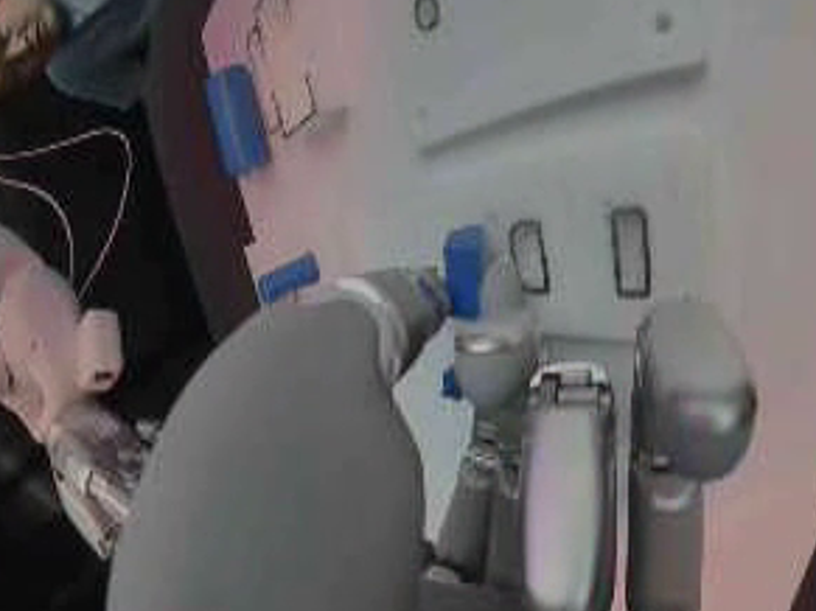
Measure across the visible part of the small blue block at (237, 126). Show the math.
Real span ≈ 5.8 cm
Endpoints: (226, 69), (247, 171)
Span in pixels = √((247 - 226)² + (171 - 69)²) = 104 px
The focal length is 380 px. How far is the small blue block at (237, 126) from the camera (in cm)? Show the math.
Depth = focal length × real span / span in pixels = 380 × 5.8 / 104 = 21.2 cm
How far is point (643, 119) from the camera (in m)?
0.092
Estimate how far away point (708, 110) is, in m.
0.079
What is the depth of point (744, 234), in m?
0.083
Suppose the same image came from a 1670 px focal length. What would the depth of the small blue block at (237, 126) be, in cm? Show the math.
Depth = focal length × real span / span in pixels = 1670 × 5.8 / 104 = 93.1 cm
